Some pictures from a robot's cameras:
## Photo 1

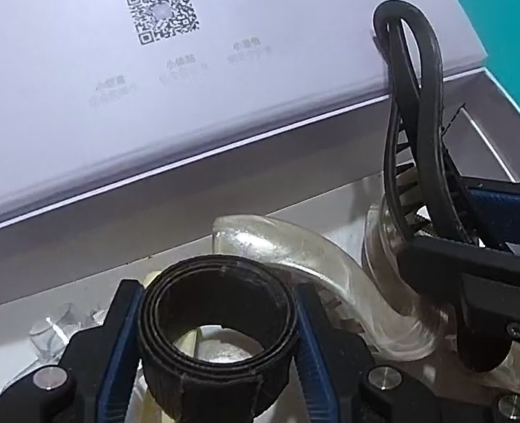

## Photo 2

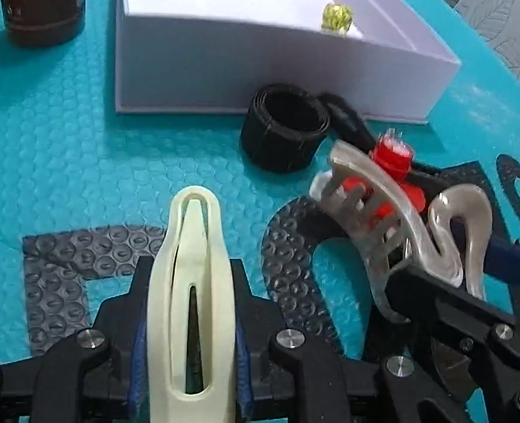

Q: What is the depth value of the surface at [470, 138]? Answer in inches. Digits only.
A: 10.7
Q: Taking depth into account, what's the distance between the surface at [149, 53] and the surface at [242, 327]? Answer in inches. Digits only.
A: 5.0
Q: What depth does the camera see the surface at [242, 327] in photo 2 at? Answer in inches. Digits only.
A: 3.5
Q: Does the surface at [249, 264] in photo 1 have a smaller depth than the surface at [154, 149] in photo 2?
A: yes
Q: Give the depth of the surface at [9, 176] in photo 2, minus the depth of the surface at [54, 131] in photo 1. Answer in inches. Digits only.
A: 1.0
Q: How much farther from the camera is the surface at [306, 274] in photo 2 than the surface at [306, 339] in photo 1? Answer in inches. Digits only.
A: 2.5
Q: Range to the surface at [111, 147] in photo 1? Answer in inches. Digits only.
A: 4.5
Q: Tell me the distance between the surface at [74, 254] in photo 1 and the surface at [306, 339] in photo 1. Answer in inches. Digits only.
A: 3.2
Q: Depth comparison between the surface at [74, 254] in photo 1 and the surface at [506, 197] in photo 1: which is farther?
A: surface at [74, 254] in photo 1
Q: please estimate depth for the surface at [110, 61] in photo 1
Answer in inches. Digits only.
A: 4.6
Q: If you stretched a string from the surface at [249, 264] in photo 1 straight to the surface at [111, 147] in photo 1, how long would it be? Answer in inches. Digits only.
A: 1.9
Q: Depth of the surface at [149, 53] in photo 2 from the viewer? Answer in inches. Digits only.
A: 6.0
